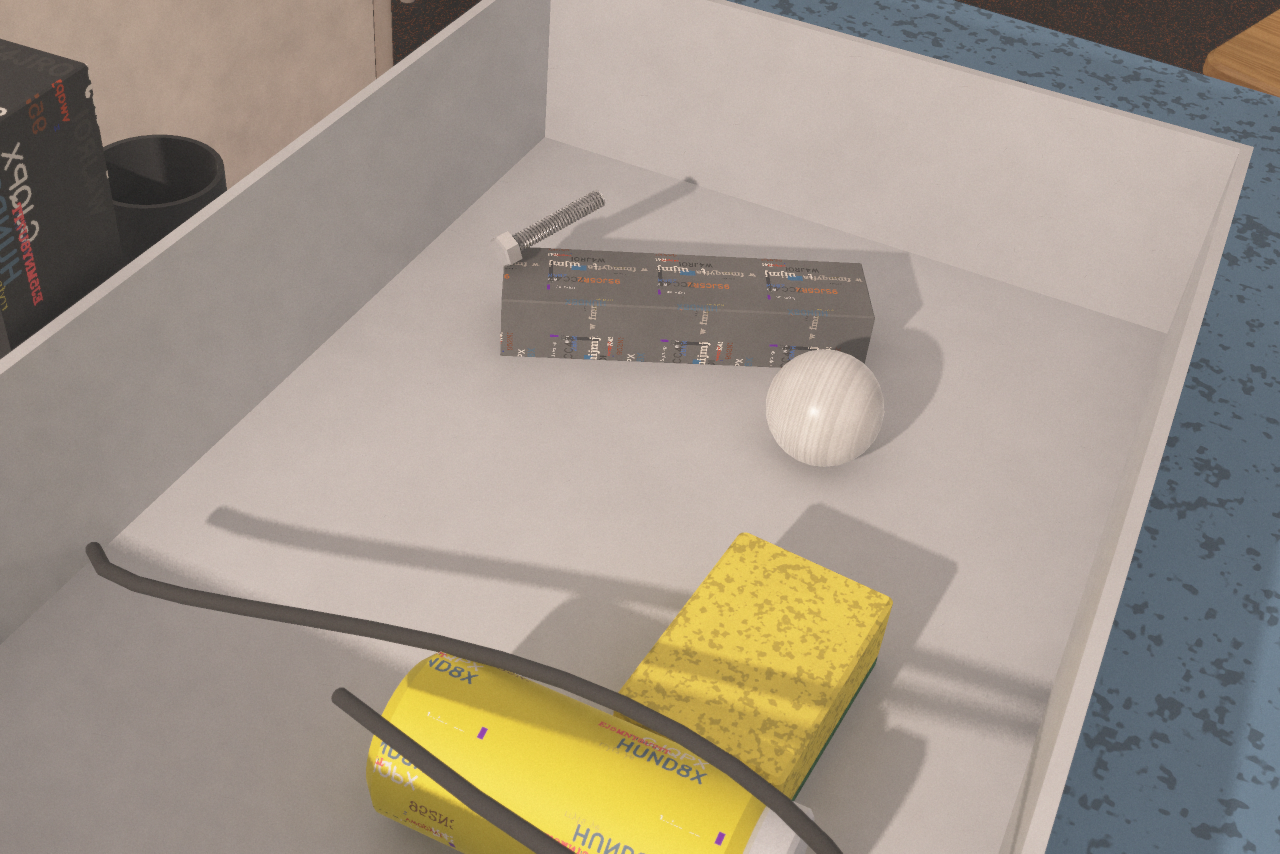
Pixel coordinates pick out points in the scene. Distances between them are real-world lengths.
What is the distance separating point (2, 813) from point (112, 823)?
0.131 feet

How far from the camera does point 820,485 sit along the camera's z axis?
705mm

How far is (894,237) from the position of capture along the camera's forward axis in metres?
0.859

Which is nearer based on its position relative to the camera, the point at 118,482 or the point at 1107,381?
the point at 118,482

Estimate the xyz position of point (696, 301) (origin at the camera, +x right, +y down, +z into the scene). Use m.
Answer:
(0.028, -0.063, 0.747)

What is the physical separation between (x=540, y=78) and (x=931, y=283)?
26.3 centimetres

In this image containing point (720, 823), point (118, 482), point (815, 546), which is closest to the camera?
point (720, 823)

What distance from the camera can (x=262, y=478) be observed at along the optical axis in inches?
26.72

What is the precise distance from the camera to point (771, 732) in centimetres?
54.3

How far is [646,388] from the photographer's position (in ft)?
2.457

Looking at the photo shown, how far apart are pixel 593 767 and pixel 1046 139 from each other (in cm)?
45.4

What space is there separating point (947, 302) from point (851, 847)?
0.364m

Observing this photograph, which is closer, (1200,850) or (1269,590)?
(1200,850)

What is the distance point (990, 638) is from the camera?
641 millimetres

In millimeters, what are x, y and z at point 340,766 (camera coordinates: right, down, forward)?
(-114, 129, 565)

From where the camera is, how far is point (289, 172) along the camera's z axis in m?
0.673

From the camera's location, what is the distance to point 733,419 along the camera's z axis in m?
0.736
